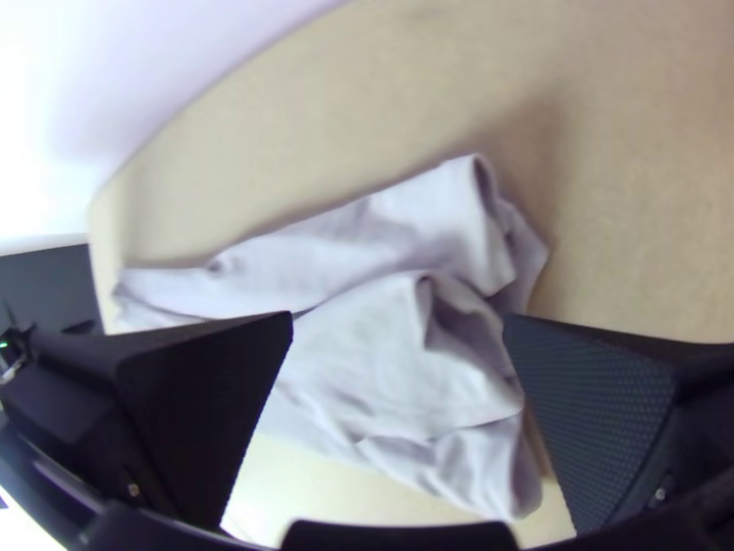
### Does the point at (491, 112) appear closer to the camera than the point at (333, 457) in this picture?
a) Yes
b) No
a

### Does the point at (585, 39) appear closer to the camera than the point at (375, 159) in this picture?
a) Yes
b) No
a

### Does the point at (274, 74) appear closer to the camera than the point at (172, 312) in this picture?
a) Yes
b) No
a

### how far away is the point at (489, 487) from the camera in this shot
a) 0.11 m
b) 0.19 m
b

